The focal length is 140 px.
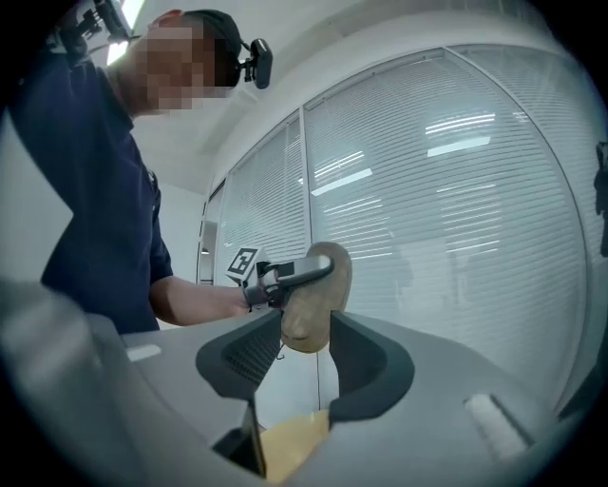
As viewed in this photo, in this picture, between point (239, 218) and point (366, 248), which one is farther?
point (239, 218)

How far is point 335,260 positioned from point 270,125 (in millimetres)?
1453

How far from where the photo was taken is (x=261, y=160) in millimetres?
1089

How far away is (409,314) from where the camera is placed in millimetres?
362

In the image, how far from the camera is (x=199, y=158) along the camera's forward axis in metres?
2.076

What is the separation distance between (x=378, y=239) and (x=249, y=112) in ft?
8.209

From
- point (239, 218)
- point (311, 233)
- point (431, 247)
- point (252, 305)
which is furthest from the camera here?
point (239, 218)

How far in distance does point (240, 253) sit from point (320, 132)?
0.836m

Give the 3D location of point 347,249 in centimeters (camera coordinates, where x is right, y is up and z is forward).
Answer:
(16.0, -3.0, 53.0)

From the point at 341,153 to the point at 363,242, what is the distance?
0.441 metres

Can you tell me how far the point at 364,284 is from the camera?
1.542 ft

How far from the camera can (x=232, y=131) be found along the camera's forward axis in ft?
6.275

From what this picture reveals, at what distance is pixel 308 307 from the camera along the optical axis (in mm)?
181

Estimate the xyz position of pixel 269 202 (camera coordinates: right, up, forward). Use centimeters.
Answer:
(-23.2, 25.8, 89.9)

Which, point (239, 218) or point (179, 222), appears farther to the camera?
point (179, 222)

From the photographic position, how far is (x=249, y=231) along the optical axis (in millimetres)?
992

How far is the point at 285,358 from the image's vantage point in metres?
0.631

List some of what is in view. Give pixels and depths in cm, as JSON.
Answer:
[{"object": "case", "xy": [318, 290], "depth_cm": 18.9}]
